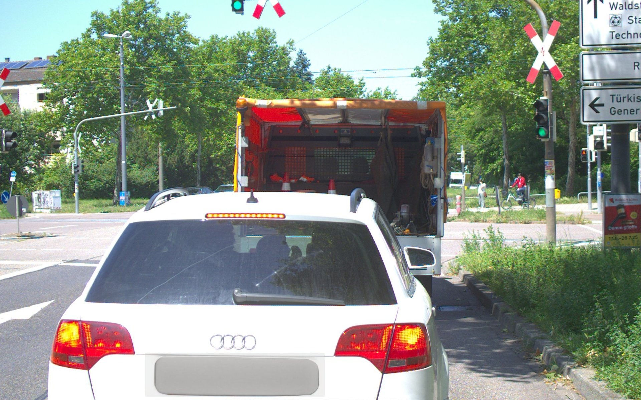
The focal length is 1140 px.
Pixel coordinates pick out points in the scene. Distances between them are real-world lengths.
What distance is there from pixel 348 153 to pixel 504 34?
178 feet

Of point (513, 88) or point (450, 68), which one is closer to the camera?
point (513, 88)

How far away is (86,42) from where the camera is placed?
78.4 m

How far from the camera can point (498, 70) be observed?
6137cm

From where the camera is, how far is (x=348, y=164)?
49.5 ft

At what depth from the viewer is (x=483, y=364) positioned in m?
9.51

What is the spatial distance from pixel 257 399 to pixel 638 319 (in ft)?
17.0

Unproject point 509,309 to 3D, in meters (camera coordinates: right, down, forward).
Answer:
(2.04, 1.20, 12.19)

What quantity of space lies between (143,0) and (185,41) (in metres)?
4.33

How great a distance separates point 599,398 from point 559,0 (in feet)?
177

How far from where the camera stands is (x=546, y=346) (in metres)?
9.88

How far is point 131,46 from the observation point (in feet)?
250

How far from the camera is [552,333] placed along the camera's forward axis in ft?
34.2

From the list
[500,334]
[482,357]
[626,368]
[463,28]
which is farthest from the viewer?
[463,28]

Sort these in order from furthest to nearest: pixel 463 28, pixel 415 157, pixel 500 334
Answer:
1. pixel 463 28
2. pixel 415 157
3. pixel 500 334

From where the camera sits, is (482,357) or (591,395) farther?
(482,357)

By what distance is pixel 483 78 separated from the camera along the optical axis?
6856 centimetres

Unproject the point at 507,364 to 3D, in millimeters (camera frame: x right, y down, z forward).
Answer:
(1574, 1399, 9522)

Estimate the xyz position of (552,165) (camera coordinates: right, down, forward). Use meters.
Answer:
(15.17, -1.95, 74.13)

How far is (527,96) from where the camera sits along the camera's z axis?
210ft

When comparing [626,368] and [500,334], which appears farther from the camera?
[500,334]

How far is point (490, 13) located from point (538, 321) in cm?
5833

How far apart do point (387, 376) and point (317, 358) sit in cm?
27
